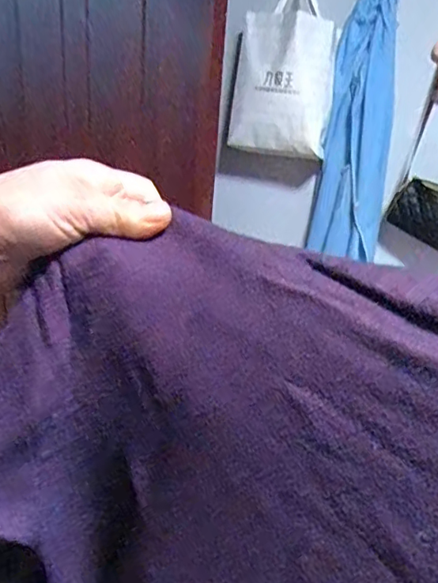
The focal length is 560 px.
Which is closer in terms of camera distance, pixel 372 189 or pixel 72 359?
pixel 72 359

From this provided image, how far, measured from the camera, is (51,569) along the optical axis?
1.103ft

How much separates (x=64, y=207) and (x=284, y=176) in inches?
55.26

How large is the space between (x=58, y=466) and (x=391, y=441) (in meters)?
0.186

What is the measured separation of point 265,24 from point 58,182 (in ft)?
4.765

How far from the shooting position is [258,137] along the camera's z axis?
1581 mm

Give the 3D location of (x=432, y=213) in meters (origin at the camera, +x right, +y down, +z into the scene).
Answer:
(0.574, -0.206, 1.522)

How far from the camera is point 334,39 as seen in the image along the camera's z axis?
5.001 feet

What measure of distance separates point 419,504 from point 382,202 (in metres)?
1.435

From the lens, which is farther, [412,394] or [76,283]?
[76,283]

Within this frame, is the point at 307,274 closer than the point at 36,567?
Yes

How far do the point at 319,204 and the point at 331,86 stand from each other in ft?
1.006

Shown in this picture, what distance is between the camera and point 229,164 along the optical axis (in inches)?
64.79

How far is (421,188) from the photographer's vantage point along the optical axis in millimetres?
1533

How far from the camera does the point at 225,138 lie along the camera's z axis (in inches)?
65.77

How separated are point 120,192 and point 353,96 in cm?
137.6

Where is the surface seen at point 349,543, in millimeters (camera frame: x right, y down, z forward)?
(68, 131, 274)

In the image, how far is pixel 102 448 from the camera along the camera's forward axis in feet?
1.060

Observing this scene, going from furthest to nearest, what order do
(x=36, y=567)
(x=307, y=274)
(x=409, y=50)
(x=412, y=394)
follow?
(x=409, y=50)
(x=36, y=567)
(x=307, y=274)
(x=412, y=394)

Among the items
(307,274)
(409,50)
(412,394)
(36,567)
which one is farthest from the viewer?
(409,50)

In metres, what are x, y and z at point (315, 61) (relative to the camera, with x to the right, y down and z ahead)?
(0.252, -0.589, 1.525)

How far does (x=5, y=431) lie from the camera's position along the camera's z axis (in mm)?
300

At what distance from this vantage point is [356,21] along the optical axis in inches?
59.65
